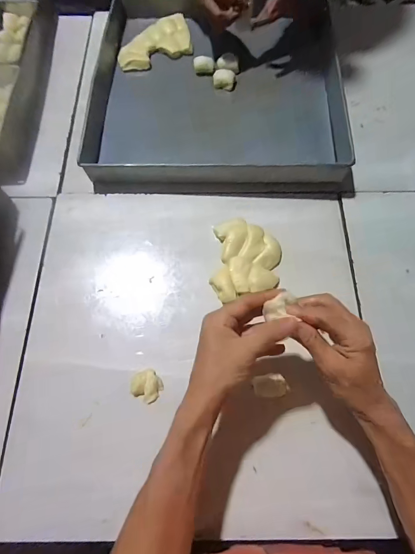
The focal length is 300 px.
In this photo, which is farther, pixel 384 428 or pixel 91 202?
pixel 91 202

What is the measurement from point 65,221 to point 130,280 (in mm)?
157

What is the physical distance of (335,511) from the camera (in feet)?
1.232

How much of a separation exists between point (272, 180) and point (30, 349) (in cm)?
47.7

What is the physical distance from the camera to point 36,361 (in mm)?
440

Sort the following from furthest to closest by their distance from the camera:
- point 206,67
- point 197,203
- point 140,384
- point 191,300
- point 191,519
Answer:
1. point 206,67
2. point 197,203
3. point 191,300
4. point 140,384
5. point 191,519

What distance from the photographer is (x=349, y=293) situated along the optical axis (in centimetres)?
47.6

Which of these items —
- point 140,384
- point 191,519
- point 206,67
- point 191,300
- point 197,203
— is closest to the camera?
point 191,519

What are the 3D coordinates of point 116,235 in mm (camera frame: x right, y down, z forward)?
(-152, -69, 509)

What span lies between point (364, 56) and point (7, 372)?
0.920 metres

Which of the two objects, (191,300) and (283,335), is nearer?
(283,335)

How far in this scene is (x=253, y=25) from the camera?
579mm

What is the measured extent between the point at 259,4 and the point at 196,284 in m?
0.525

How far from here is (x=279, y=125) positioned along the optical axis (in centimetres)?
58.1

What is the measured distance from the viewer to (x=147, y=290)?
1.560 ft

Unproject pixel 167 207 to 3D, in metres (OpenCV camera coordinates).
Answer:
(-0.070, -0.120, 0.526)

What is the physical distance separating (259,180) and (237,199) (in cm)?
6.7

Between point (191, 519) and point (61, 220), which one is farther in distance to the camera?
point (61, 220)

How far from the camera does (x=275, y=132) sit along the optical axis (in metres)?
0.581

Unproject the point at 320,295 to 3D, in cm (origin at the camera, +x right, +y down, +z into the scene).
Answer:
(12.2, 2.0, 32.8)

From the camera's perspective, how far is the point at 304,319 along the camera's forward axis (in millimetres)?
307

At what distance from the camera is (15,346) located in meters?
0.443

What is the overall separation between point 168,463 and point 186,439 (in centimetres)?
2.7
